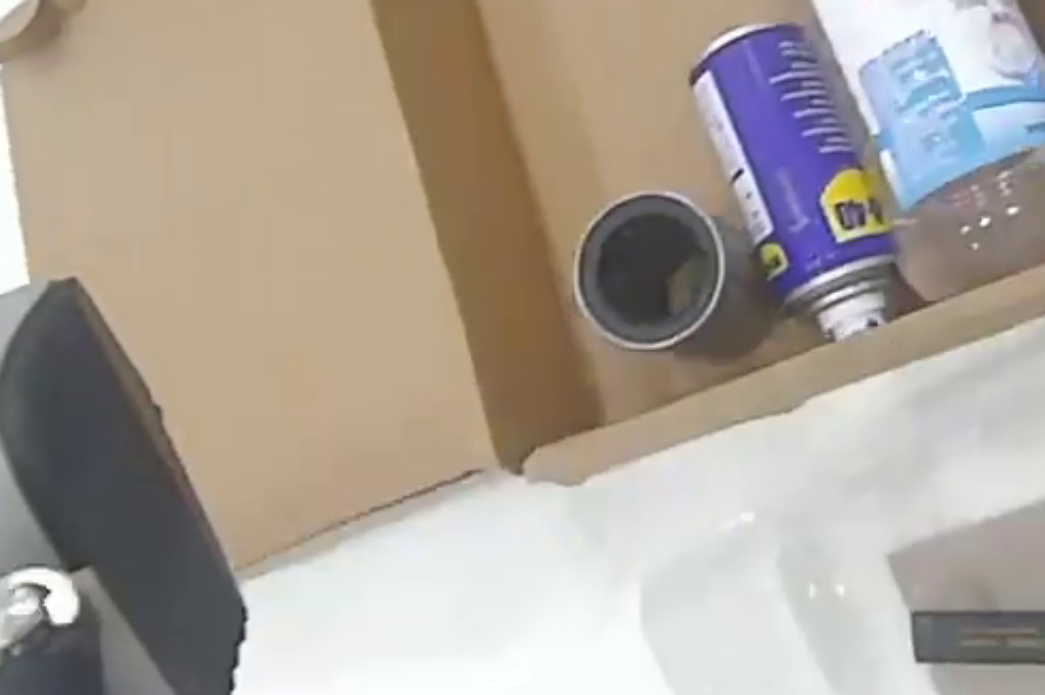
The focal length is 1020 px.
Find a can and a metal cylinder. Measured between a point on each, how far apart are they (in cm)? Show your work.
Can: pixel (823, 246), depth ≈ 32.4 cm
Metal cylinder: pixel (664, 276), depth ≈ 33.7 cm
Difference in the image plane ≈ 5.1 cm
Depth difference = 33.7 - 32.4 = 1.3 cm
Distance = sqrt(difference in the image plane^2 + depth difference^2) = sqrt(5.1^2 + 1.3^2) = 5.3 cm
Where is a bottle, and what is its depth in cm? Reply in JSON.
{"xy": [984, 153], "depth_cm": 28.7}
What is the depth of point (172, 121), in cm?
45.5
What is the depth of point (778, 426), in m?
0.367
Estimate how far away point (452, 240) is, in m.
0.361
